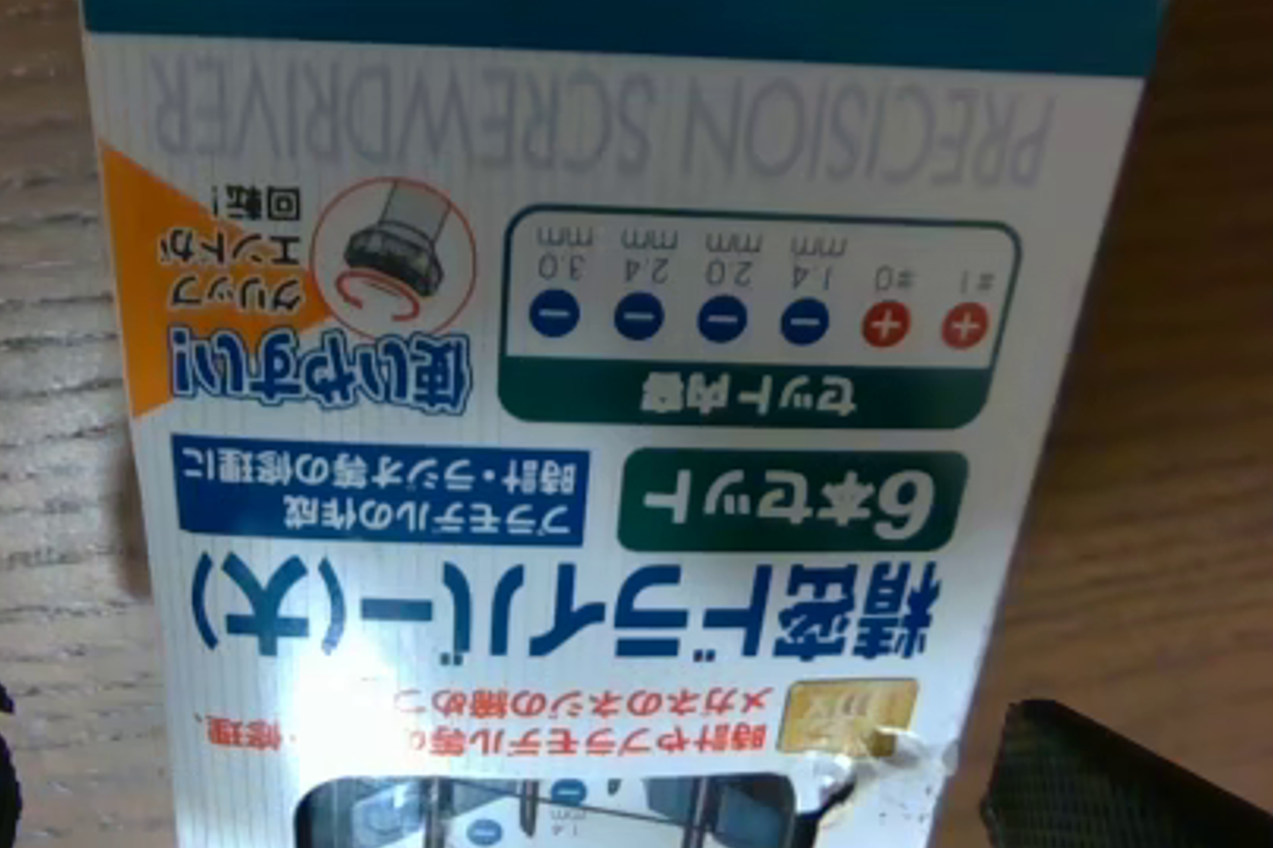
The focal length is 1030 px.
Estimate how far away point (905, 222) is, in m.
0.073
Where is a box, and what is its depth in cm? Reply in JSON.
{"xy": [603, 225], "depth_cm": 7.3}
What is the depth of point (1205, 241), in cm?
9.7
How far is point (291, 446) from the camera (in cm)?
8.0
